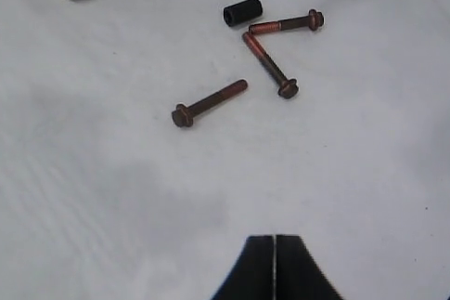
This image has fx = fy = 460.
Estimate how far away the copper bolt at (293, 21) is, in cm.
45.3
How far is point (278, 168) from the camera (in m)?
0.38
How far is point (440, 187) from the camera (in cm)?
41.1
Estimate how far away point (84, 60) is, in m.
0.37
